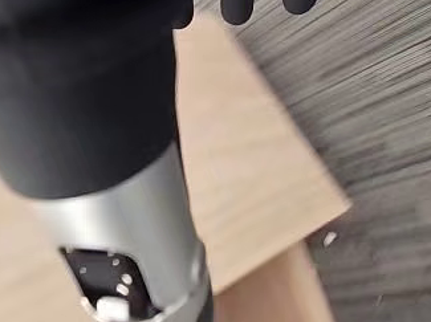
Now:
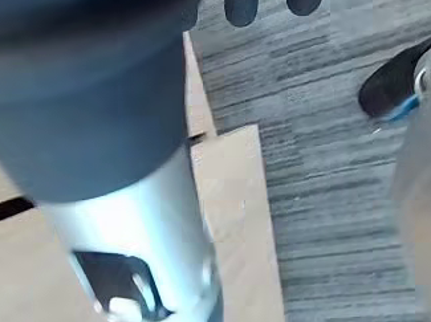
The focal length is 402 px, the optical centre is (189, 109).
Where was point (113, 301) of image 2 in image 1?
on the gripper
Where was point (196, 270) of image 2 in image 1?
on the gripper
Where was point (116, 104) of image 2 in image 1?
on the gripper
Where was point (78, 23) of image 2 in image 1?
on the gripper
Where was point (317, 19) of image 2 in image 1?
[376, 124]
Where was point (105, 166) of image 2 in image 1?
on the gripper
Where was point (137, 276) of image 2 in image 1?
on the gripper
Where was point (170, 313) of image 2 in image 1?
on the gripper
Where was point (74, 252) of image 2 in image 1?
on the gripper
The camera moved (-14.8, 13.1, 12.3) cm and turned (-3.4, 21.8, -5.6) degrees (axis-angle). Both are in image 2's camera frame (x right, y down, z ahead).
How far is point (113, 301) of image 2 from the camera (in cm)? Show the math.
Same point in image 1: it moves with the camera, so can't triangulate
Depth by eye ≈ 6.4 cm
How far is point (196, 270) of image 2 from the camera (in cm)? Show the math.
Same point in image 1: it moves with the camera, so can't triangulate
Depth by eye ≈ 6.3 cm
